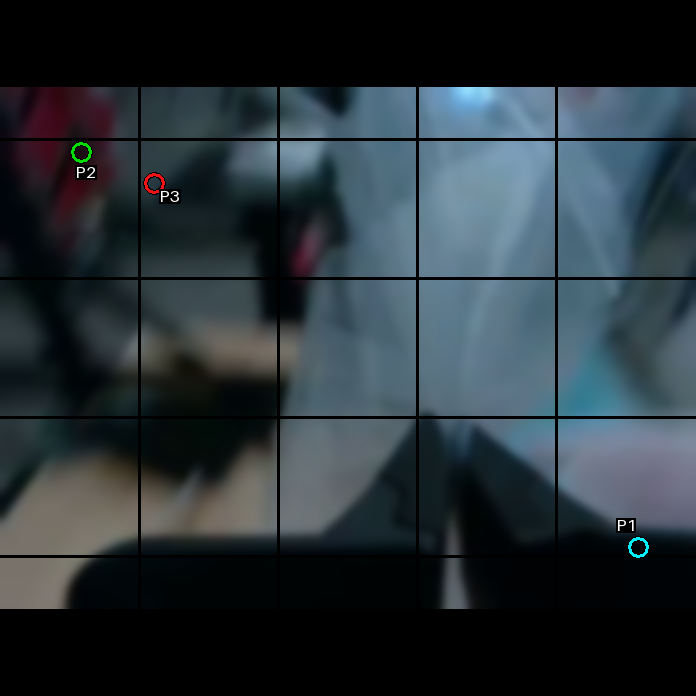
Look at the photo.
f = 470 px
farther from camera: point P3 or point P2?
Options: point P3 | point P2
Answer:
point P2
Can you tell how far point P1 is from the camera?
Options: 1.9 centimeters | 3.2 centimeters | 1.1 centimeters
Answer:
3.2 centimeters
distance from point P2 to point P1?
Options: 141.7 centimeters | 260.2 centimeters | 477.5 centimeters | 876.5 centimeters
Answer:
260.2 centimeters
